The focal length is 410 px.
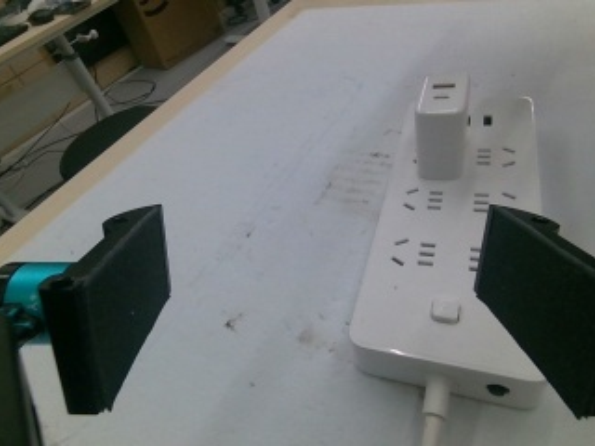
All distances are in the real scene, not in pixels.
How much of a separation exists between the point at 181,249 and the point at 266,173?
9.9cm

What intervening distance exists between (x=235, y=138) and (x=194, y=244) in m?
0.14

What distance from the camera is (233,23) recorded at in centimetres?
274.5

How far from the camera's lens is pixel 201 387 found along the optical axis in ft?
0.75

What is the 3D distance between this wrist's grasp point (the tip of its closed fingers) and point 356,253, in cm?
16.0

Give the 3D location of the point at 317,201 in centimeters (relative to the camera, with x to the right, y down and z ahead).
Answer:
(1.5, -1.7, 31.4)

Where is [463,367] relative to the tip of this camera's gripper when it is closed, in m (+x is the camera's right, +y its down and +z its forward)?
(0.065, 0.054, 0.061)

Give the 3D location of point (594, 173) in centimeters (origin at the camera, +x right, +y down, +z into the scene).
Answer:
(19.6, -3.3, 27.0)

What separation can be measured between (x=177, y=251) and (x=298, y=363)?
13.9 cm

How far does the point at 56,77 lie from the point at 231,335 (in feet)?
5.86

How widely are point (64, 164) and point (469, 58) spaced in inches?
36.84

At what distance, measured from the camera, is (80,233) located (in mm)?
357

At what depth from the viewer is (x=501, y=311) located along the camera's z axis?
9.7 centimetres

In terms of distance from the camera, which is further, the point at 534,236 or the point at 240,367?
the point at 240,367

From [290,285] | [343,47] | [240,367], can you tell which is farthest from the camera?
[343,47]

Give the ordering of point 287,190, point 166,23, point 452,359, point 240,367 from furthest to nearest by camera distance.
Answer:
point 166,23 > point 287,190 > point 240,367 > point 452,359

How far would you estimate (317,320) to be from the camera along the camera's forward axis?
0.24 metres

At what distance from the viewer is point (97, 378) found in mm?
67

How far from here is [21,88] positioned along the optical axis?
1.53 meters

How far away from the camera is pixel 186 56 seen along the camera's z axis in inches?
101.25

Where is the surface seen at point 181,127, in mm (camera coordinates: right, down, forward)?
(-132, -108, 452)

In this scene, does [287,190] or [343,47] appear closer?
[287,190]

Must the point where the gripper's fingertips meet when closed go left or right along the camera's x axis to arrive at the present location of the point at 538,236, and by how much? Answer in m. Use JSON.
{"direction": "right", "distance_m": 0.043}

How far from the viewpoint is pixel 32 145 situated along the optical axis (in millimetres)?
2139

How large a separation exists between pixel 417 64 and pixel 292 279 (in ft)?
0.95

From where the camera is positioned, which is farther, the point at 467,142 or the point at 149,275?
the point at 467,142

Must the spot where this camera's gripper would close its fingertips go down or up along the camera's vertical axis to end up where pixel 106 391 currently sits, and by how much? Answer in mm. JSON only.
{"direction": "down", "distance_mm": 22}
